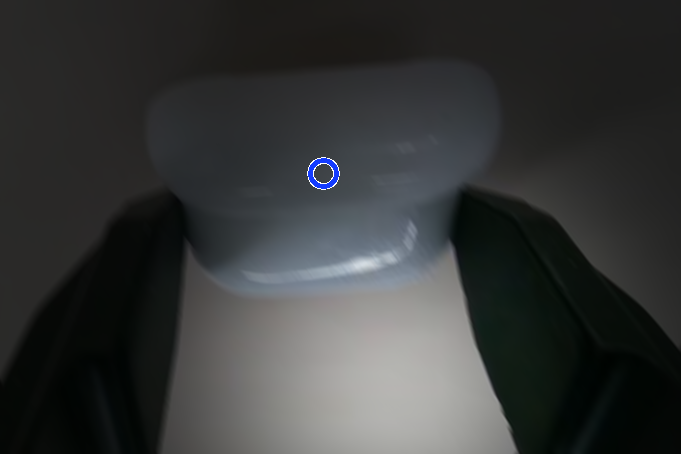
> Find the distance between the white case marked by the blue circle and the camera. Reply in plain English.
It's roughly 8 centimetres from the lens.
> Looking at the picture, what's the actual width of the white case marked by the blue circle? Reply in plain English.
5 centimetres or so.
